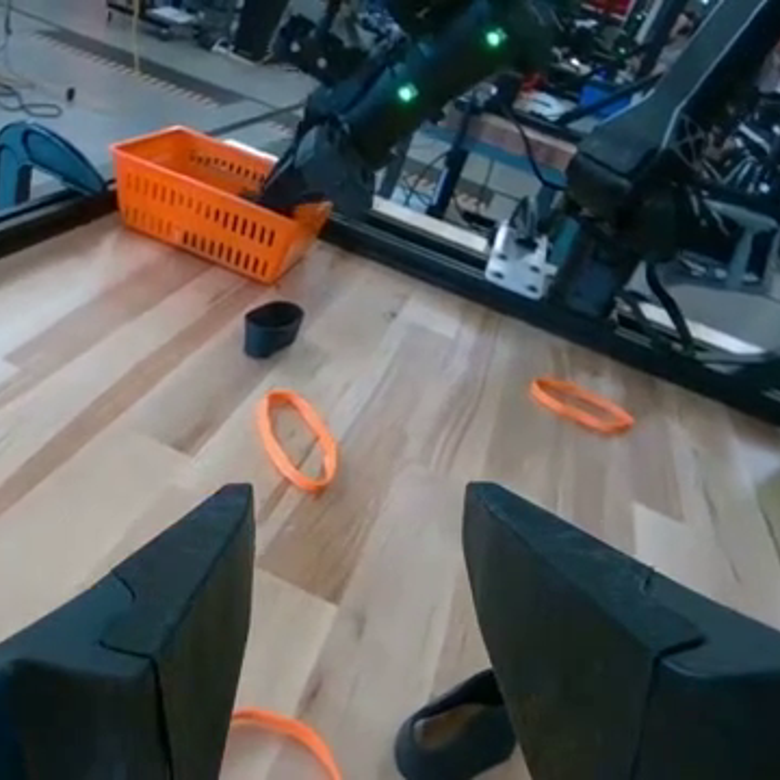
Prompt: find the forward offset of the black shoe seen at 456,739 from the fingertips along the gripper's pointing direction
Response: Approximately 8.1 centimetres.

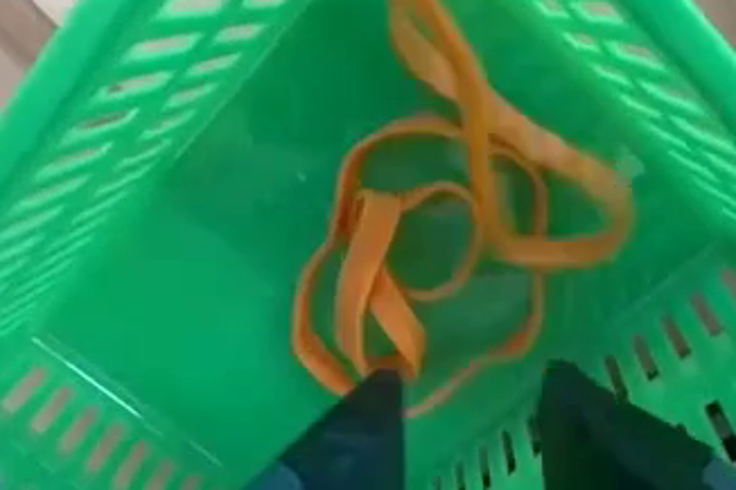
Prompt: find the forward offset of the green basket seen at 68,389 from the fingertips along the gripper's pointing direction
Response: Approximately 4.7 centimetres.

